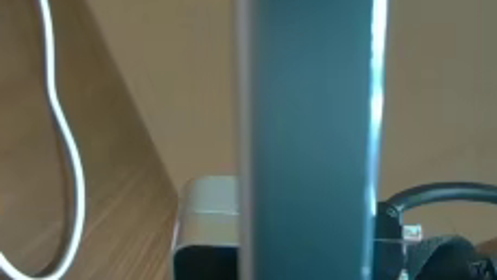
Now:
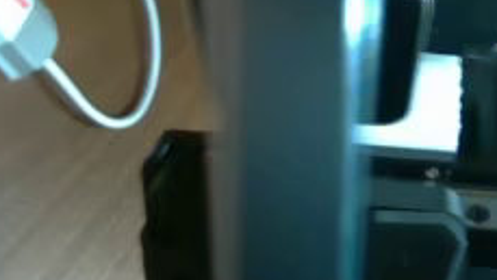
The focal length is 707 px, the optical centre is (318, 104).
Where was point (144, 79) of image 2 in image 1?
[67, 238]
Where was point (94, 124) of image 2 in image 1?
out of view
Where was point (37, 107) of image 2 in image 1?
out of view
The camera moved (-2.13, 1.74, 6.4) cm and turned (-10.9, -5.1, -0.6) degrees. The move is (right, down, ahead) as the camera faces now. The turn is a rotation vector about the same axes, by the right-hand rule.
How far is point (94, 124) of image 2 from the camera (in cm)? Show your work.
Match in image 1: out of view, so can't triangulate
Depth by eye ≈ 56.7 cm
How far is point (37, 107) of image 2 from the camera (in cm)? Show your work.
Match in image 1: out of view, so can't triangulate
Depth by eye ≈ 51.4 cm
